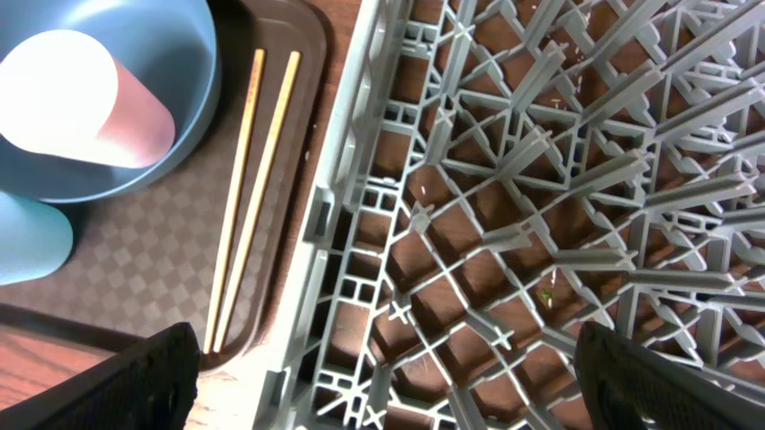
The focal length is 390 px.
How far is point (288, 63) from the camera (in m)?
0.313
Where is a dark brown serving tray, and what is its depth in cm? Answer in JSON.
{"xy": [132, 284], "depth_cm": 29.8}
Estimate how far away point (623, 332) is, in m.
0.262
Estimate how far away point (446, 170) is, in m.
0.291
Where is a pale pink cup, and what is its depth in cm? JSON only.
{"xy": [84, 114], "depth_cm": 22.3}
